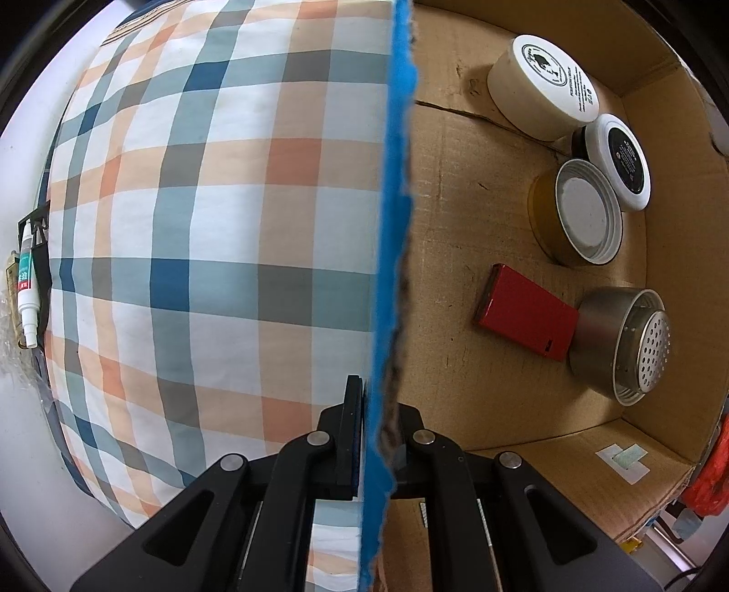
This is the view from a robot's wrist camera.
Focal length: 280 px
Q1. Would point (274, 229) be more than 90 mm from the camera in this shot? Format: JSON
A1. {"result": true}

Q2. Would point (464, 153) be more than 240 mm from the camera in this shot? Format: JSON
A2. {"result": false}

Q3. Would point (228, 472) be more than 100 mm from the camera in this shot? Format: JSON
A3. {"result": false}

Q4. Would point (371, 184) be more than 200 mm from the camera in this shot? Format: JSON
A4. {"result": false}

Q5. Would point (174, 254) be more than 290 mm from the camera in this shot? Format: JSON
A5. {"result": false}

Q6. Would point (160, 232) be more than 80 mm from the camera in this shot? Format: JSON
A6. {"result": true}

